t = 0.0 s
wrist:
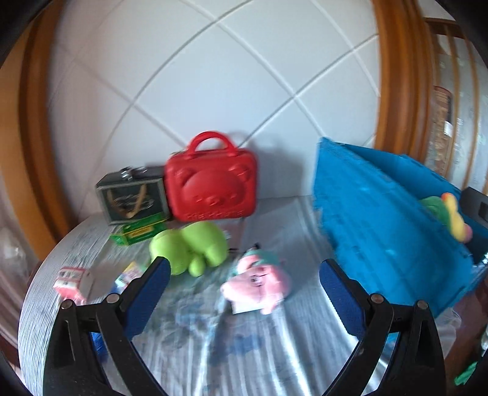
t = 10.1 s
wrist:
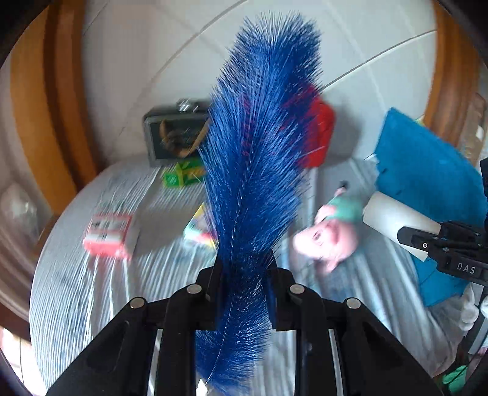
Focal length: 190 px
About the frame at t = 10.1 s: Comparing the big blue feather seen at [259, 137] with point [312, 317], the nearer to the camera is point [312, 317].
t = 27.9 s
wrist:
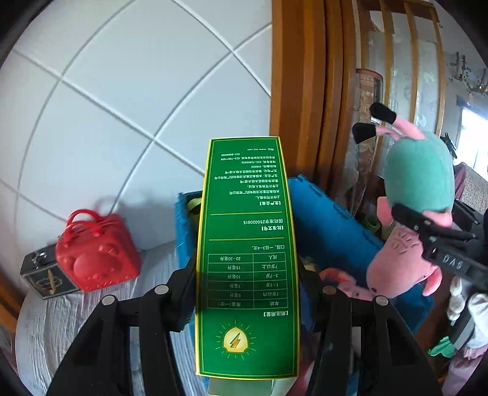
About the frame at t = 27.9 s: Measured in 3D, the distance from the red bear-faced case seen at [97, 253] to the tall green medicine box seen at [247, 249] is 22.2 inches.
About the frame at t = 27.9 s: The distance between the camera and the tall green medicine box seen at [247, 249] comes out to 4.0 inches.
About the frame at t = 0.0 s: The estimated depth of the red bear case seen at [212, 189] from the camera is 21.7 inches.
